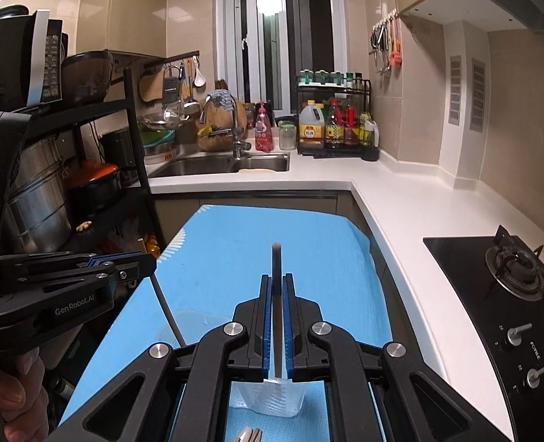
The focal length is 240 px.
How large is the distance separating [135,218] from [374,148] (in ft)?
3.879

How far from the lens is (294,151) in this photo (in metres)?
1.271

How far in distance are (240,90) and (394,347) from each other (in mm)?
1556

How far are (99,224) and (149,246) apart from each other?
386 millimetres

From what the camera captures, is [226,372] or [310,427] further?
[310,427]

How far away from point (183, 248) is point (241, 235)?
6.20 inches

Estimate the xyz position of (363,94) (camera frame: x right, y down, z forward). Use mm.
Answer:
(493, -689, 1108)

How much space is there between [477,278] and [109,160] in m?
1.309

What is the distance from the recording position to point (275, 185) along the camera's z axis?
86.9 centimetres

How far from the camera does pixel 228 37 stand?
3.800ft

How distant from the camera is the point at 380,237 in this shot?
530 mm

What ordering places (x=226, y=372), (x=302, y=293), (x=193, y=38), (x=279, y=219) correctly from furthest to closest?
(x=193, y=38), (x=279, y=219), (x=302, y=293), (x=226, y=372)

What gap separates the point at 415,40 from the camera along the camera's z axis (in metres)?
0.617

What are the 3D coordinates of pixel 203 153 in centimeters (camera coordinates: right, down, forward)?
(-41.4, -40.8, 137.0)

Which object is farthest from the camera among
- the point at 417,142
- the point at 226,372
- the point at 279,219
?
the point at 417,142

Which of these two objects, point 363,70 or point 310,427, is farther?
point 363,70

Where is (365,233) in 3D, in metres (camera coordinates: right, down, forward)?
(0.295, 0.039, 0.721)

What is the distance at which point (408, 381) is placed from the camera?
0.049 m

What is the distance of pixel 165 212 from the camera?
0.969m

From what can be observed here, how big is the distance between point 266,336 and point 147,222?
1069 millimetres

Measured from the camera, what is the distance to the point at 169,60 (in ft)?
3.713

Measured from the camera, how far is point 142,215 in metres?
0.977

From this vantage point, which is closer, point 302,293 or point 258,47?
point 302,293
